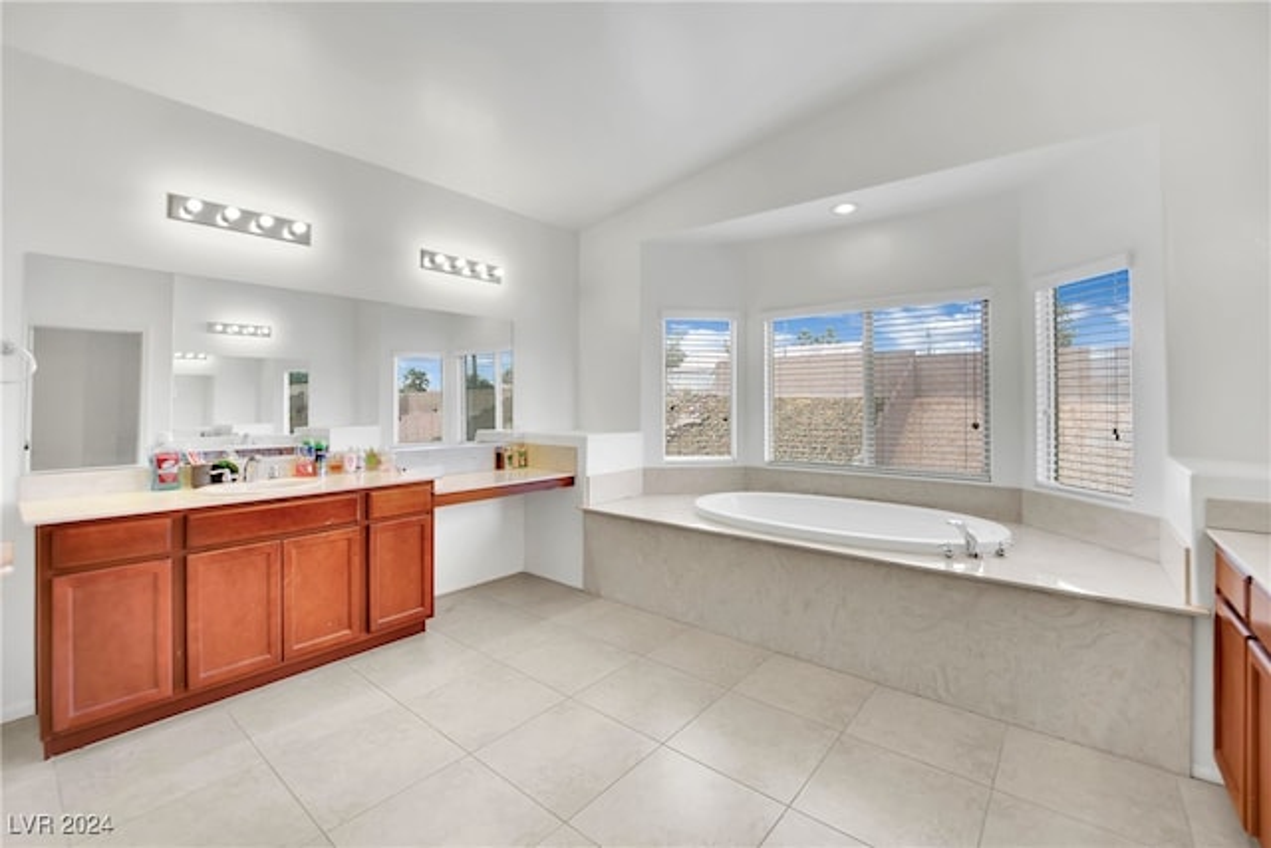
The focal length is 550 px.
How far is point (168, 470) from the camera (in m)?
2.50
